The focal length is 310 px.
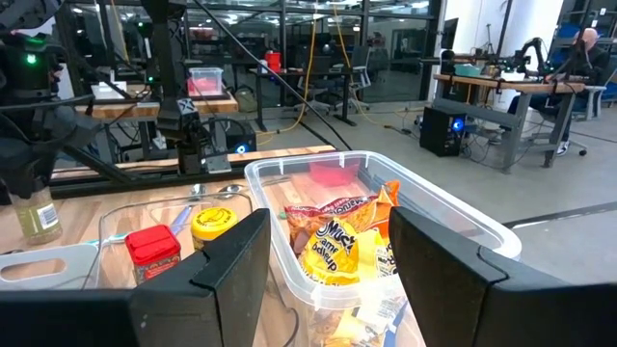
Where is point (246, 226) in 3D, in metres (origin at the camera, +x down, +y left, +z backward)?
(0.015, 0.017, -0.090)

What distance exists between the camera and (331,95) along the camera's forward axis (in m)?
4.867

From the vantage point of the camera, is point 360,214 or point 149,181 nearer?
point 360,214

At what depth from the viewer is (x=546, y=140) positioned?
3199mm

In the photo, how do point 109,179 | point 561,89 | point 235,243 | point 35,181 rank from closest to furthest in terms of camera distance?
point 235,243
point 35,181
point 109,179
point 561,89

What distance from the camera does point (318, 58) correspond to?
445.1cm

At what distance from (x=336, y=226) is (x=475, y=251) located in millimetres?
213

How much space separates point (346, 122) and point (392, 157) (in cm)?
144.9

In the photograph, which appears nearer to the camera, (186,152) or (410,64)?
(186,152)

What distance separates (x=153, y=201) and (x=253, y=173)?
13.71 inches

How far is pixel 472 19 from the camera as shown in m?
3.620

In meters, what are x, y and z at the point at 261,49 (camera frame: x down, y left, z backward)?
(-1.700, 0.617, -4.313)

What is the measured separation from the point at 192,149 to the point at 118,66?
1947mm

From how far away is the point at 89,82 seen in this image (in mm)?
1656

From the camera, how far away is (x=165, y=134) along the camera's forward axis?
642mm

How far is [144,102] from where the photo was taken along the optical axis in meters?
1.548

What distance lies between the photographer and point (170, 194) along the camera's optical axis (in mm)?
635

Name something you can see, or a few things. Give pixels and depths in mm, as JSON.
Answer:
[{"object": "red-lidded pot", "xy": [152, 248], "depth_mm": 338}, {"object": "yellow-lidded pot", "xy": [213, 225], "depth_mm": 328}]
